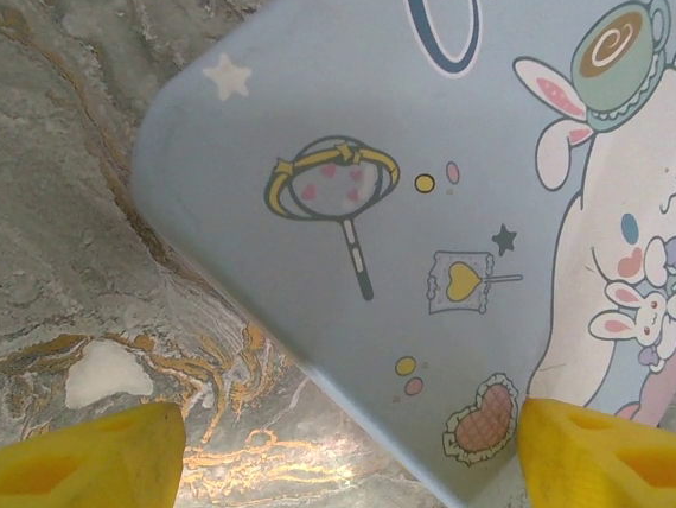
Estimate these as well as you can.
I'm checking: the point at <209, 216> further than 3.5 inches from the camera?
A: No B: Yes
A

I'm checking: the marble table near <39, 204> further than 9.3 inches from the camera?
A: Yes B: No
B

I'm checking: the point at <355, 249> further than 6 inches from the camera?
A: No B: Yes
A

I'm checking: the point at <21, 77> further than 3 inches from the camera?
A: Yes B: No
A

